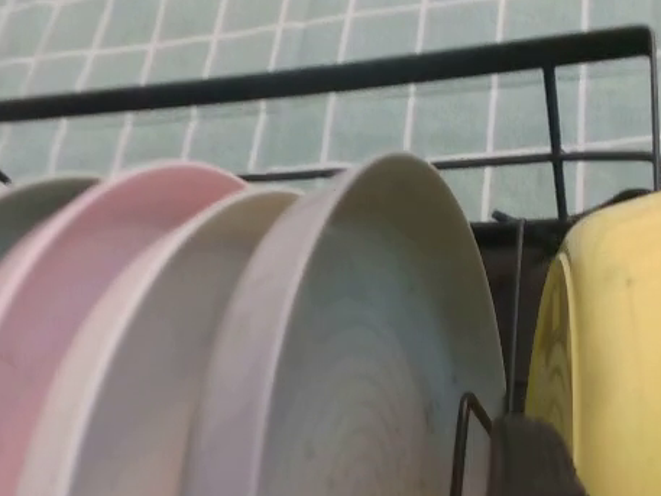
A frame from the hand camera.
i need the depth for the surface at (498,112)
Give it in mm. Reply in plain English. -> Roughly 401 mm.
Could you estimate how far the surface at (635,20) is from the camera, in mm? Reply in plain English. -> Estimated at 392 mm.
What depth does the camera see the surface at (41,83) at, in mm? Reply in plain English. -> Its depth is about 537 mm.
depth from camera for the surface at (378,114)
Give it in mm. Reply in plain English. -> About 427 mm.
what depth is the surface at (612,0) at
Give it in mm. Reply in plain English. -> Its depth is about 403 mm.
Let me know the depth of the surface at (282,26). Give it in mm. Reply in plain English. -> It's 481 mm away.
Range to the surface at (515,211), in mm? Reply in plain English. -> Depth: 373 mm.
